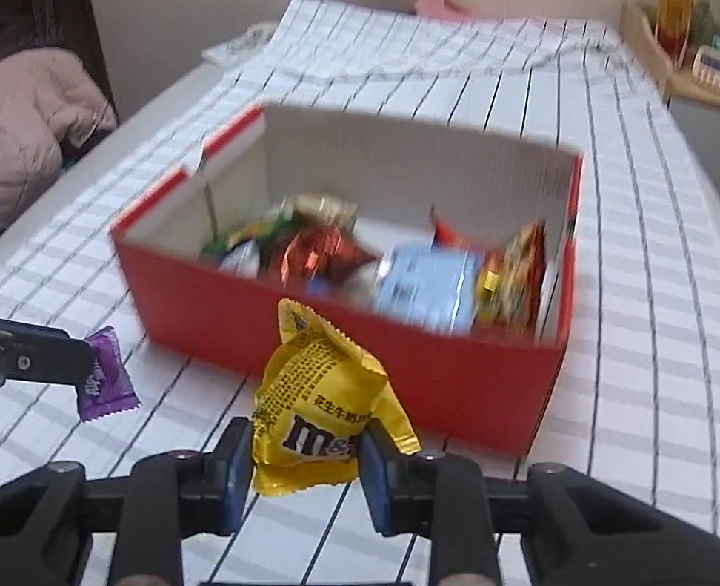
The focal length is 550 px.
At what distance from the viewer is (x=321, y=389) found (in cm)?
13.6

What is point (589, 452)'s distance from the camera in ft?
1.06

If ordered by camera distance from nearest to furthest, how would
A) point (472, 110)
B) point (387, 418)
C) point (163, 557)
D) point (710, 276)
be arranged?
point (163, 557), point (387, 418), point (710, 276), point (472, 110)

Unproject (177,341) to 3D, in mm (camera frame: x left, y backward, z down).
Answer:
(129, -375, 34)

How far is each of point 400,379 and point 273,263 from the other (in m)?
0.14

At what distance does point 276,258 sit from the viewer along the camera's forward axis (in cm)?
39.6

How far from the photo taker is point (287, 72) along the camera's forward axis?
78.9 centimetres

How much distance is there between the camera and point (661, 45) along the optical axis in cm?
80.7

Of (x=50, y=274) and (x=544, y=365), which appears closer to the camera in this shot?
(x=544, y=365)

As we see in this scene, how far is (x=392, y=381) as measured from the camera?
1.011 ft

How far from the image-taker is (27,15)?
276.3 centimetres

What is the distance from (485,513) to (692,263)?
494mm

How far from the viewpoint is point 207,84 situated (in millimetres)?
813

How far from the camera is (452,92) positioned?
2.476 feet

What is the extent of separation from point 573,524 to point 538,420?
235mm

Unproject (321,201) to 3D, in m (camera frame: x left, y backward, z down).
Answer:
(0.033, -0.476, -0.080)

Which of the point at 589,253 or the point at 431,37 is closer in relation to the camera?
the point at 589,253

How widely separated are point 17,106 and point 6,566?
1.21 meters

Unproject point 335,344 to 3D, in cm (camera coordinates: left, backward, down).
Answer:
(0.6, -14.2, 1.3)

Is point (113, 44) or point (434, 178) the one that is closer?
point (434, 178)

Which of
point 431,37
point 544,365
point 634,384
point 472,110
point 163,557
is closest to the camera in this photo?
point 163,557

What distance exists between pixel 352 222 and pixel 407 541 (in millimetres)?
287

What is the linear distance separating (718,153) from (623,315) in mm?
599
